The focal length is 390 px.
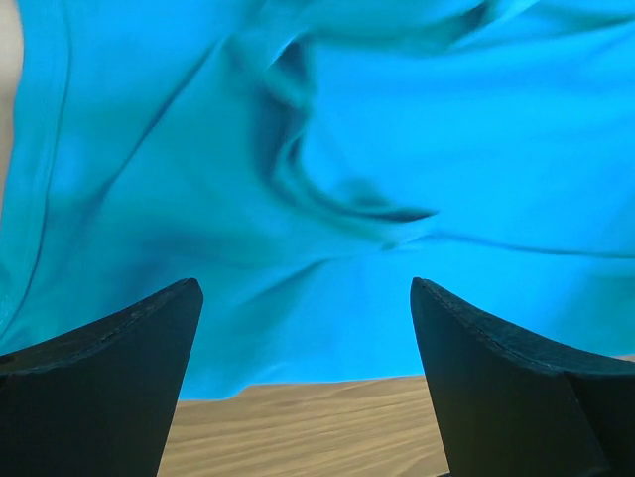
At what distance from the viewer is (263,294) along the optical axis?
21.4 centimetres

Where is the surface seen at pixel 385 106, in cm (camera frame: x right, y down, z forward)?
(3.5, -7.4, 20.9)

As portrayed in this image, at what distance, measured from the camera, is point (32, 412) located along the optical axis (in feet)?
0.208

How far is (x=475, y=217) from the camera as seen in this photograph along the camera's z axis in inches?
10.43

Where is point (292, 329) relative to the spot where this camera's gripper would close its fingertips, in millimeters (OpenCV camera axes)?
(-11, 34, 79)

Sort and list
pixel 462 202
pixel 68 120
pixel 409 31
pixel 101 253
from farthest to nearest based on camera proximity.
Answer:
pixel 462 202 > pixel 409 31 > pixel 101 253 > pixel 68 120

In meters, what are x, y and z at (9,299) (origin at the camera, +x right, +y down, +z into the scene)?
(-0.132, 0.024, 0.164)

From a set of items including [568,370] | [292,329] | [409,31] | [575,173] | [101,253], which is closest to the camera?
[568,370]

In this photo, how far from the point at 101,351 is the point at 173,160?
110 millimetres

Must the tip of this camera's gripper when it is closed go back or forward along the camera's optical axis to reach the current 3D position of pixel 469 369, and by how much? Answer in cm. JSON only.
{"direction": "back", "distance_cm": 5.6}

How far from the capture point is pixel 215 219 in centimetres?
19.0

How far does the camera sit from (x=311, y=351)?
240 mm

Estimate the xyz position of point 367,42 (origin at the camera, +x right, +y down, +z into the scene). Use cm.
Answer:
(2.4, -10.1, 19.3)

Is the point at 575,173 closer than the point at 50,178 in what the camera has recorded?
No

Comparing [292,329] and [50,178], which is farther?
[292,329]

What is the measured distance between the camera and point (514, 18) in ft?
0.721

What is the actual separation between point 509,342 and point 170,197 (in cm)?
15.1

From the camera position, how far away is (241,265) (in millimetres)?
203

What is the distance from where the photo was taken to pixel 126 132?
0.530ft

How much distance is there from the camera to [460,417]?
0.100m

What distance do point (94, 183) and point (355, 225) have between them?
13.3cm

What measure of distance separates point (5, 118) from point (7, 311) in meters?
0.080

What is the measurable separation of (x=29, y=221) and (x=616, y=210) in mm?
417

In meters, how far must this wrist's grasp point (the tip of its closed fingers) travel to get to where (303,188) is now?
0.071

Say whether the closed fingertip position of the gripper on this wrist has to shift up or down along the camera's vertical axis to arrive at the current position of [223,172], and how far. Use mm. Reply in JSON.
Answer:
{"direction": "up", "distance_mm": 50}

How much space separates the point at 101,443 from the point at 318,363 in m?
0.172

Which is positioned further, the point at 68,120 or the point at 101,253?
the point at 101,253
